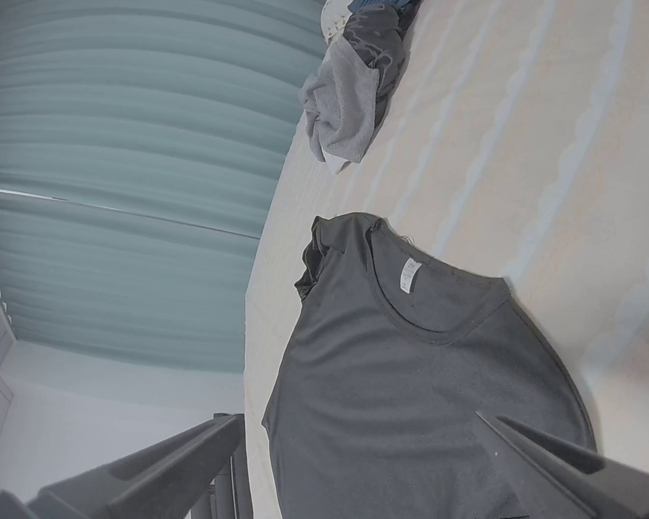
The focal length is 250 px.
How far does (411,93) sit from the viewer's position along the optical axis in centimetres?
30.0

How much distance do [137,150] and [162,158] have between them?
0.168 metres

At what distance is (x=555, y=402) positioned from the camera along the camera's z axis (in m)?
0.088

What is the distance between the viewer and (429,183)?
236 mm

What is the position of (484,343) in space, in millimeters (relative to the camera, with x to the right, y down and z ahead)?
(105, 53, 141)

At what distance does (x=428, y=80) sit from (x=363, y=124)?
0.380 feet

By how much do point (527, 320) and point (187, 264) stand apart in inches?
78.42

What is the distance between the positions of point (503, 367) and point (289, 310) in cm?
49.9

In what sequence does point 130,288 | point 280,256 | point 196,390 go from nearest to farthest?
point 280,256 → point 130,288 → point 196,390

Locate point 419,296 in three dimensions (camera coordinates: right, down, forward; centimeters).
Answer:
(8.5, 3.2, 21.5)

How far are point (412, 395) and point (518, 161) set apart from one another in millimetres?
206

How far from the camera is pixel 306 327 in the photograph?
44.9cm

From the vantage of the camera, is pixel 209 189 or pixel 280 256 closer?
pixel 280 256

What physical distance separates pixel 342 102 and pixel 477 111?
211 millimetres

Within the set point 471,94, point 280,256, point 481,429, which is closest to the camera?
point 481,429

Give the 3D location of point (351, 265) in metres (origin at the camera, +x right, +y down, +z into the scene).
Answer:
(0.036, 0.008, 0.335)

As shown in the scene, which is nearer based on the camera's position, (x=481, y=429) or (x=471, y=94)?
(x=481, y=429)

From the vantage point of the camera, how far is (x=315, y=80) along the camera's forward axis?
0.384 m

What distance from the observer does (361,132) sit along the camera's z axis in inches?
14.32

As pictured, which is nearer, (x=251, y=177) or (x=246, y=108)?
(x=246, y=108)

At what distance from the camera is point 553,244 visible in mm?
117

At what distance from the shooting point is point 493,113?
0.173m

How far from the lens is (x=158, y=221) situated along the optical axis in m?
1.555
